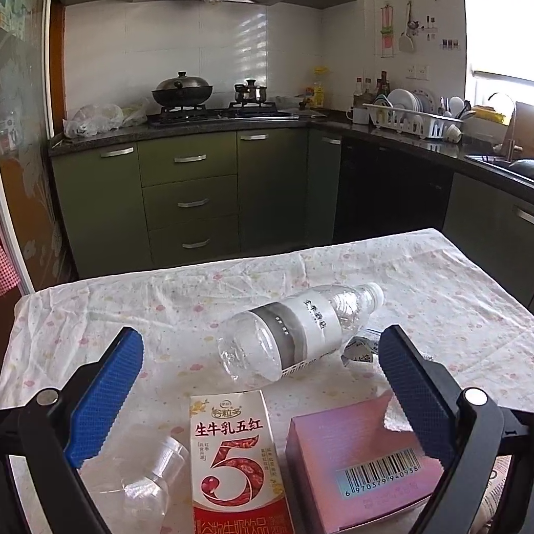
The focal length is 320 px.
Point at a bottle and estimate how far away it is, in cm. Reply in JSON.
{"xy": [263, 343], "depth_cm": 22.9}
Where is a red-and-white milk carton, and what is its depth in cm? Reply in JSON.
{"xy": [238, 493], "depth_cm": 13.6}
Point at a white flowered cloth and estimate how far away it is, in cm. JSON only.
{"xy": [457, 316], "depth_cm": 31.6}
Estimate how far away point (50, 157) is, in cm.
118.2
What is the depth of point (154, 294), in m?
0.330
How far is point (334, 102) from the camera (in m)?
1.935
